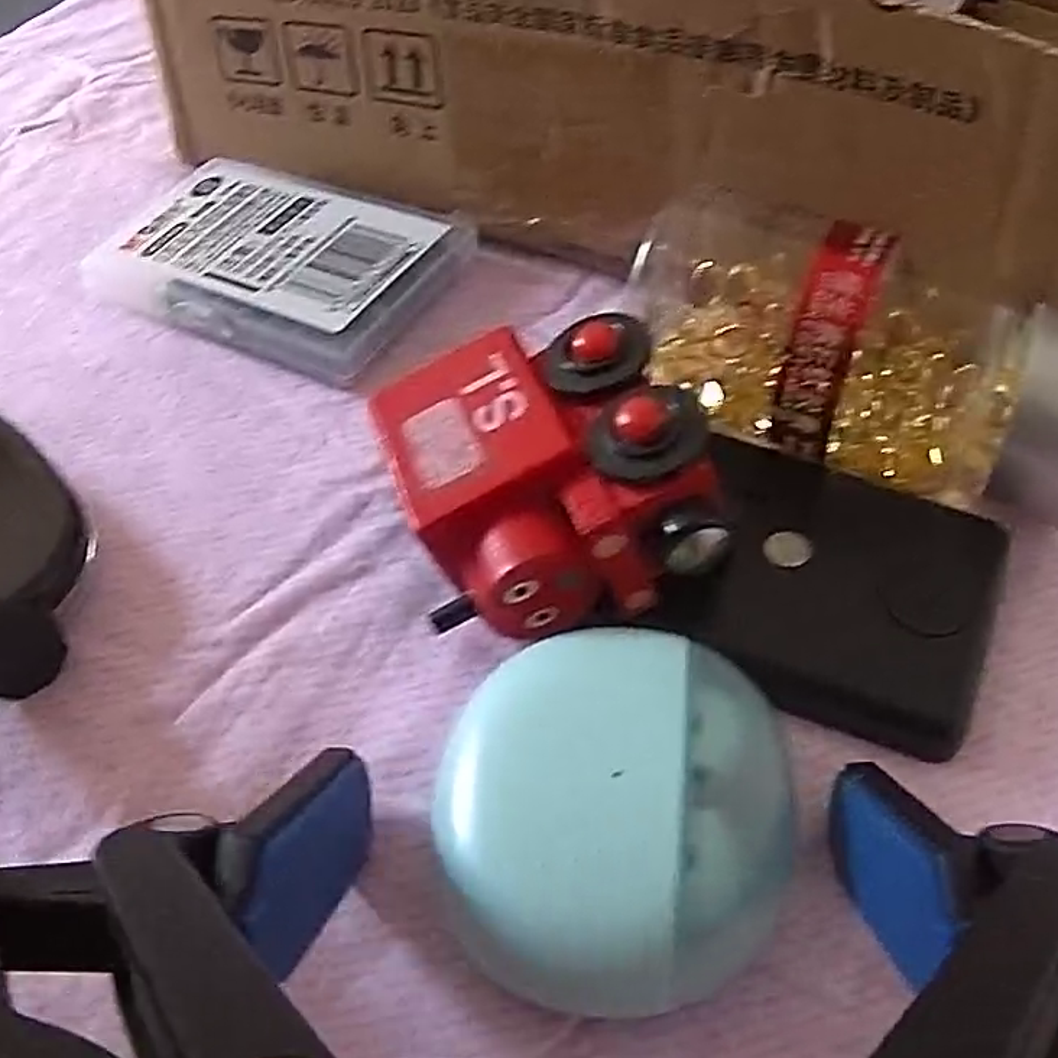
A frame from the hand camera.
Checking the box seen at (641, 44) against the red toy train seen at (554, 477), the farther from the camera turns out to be the box.
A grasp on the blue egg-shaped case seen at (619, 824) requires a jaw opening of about 45 millimeters.
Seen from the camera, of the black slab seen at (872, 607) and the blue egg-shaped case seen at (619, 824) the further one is the black slab.
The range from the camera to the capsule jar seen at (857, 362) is 184 millimeters.
